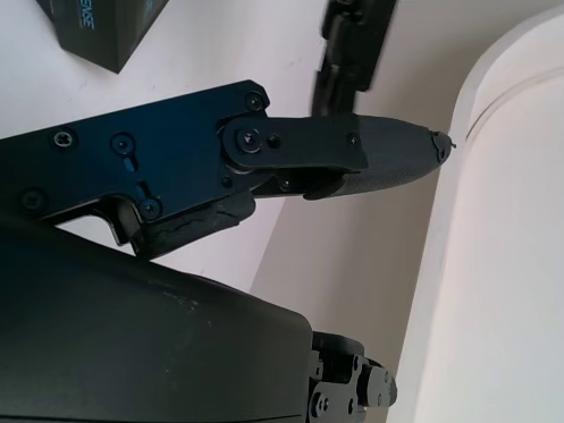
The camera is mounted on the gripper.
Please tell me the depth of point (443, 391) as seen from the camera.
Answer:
~0.686 m
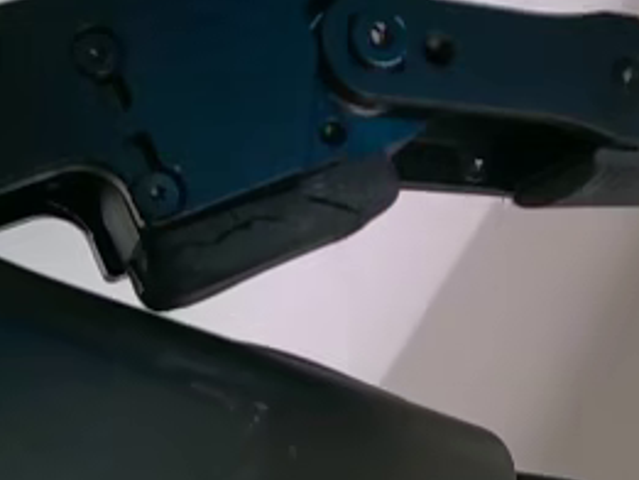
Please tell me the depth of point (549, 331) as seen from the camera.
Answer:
~0.840 m
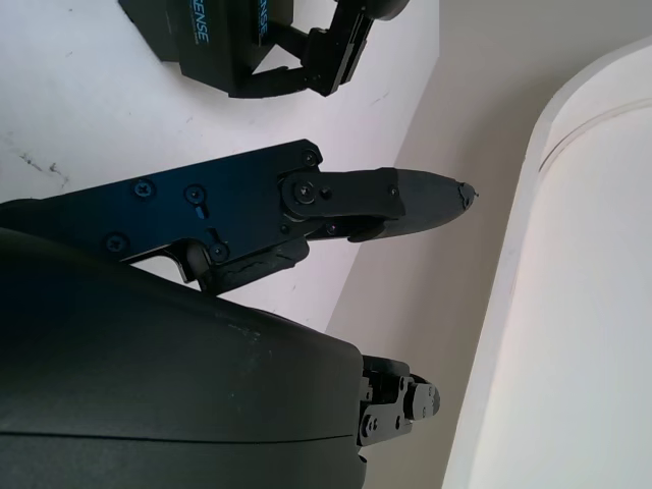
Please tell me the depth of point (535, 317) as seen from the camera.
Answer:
~0.724 m
